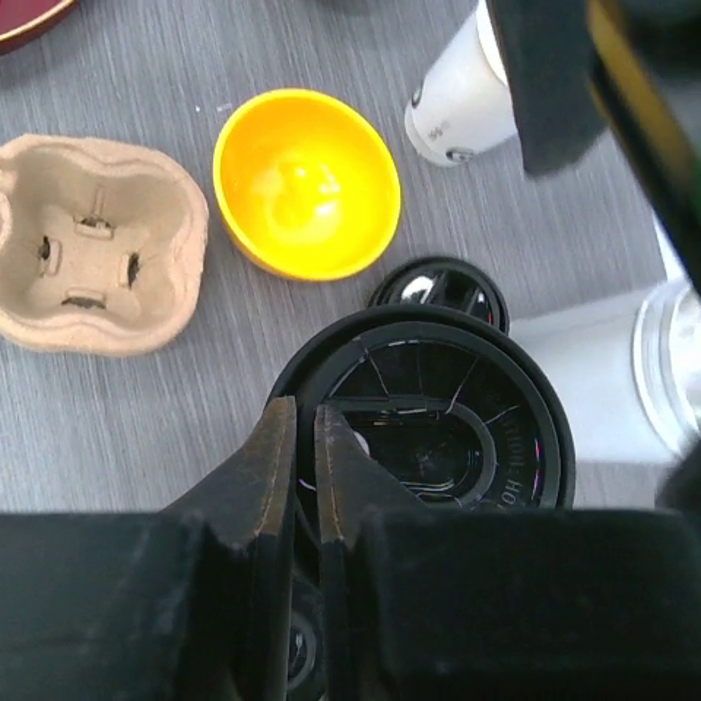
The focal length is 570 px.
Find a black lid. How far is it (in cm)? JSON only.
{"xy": [440, 281], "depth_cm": 35.5}
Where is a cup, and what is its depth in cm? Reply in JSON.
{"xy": [460, 113], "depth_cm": 36.0}
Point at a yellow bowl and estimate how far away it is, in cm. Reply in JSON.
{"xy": [304, 174], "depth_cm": 35.5}
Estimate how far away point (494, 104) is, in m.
0.338
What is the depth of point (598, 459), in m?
0.360
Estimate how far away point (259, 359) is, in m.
0.357
